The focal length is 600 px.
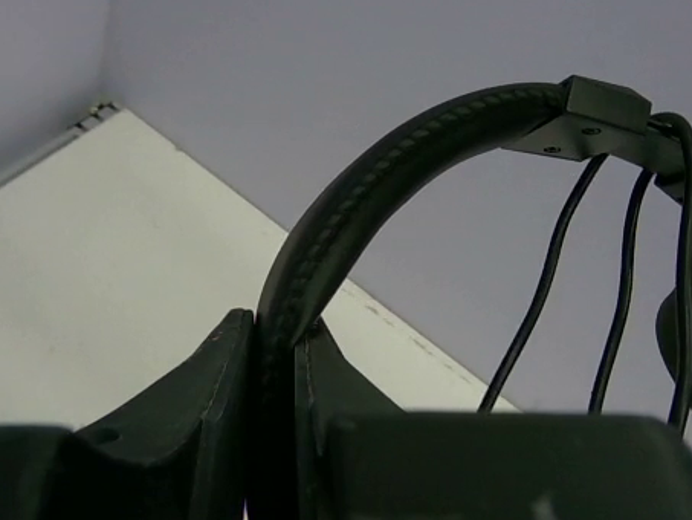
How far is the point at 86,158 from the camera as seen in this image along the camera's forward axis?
694mm

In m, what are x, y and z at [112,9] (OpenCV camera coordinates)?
(-0.274, -0.293, 0.676)

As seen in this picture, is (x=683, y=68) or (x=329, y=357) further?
(x=683, y=68)

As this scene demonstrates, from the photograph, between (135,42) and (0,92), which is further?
(135,42)

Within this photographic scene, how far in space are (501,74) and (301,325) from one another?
0.466m

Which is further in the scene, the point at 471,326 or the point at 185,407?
the point at 471,326

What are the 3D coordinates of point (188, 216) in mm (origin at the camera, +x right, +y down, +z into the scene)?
(-192, -53, 712)

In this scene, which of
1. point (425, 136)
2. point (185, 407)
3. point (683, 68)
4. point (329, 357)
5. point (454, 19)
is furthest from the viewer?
point (454, 19)

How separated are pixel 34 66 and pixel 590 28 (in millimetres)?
548

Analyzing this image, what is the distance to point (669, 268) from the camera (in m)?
0.569

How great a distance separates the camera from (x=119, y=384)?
56.9 centimetres

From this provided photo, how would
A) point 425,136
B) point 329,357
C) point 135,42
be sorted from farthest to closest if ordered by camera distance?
1. point 135,42
2. point 425,136
3. point 329,357

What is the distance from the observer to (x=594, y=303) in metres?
0.628

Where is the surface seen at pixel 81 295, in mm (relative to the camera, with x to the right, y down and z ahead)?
(-275, 37, 600)

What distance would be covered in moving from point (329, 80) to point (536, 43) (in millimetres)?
204

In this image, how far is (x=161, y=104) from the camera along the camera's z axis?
73.4cm

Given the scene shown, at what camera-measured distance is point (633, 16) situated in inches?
18.20

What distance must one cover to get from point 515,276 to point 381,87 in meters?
0.244

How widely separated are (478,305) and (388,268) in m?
0.113

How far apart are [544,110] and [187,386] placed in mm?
105

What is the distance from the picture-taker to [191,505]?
0.066 m

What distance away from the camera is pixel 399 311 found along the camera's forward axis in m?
0.762

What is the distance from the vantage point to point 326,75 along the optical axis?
0.607m
